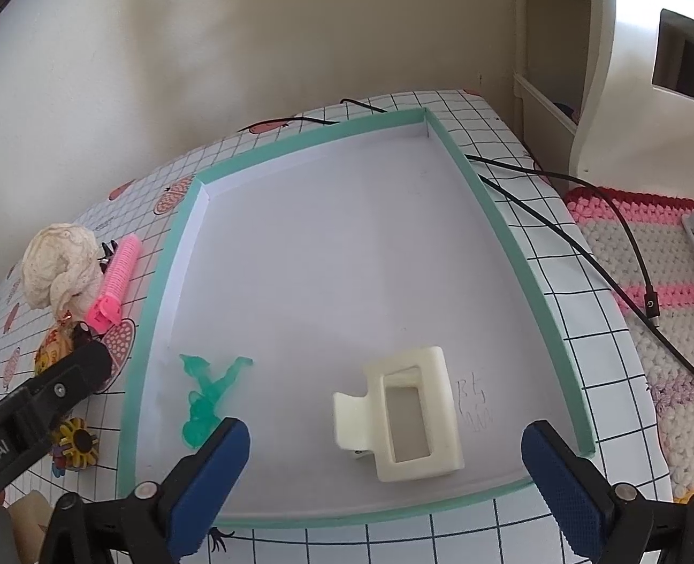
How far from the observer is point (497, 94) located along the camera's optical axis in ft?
1.36

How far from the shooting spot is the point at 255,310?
0.20m

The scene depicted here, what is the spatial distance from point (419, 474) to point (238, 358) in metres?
0.12

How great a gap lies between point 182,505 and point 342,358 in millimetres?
118

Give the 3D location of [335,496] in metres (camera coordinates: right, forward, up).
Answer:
(-0.007, 0.127, -0.097)

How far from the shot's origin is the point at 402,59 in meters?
0.40

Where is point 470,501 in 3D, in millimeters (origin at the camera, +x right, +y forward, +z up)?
(42, 90, -76)

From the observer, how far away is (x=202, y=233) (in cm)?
27.6

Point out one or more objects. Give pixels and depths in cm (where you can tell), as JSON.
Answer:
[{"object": "white shelf", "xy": [671, 64]}, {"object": "cream hair clip", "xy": [409, 421], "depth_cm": 11.9}]

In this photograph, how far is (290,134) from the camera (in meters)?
0.37

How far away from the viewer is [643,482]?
8.7cm

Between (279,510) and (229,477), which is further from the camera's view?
(279,510)

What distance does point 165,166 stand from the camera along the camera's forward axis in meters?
0.44

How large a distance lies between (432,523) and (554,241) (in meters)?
0.18

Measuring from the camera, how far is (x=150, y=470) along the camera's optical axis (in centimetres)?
14.7

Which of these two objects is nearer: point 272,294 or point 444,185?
point 272,294

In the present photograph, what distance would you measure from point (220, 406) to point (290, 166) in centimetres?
22.3

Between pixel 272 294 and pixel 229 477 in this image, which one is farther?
pixel 272 294
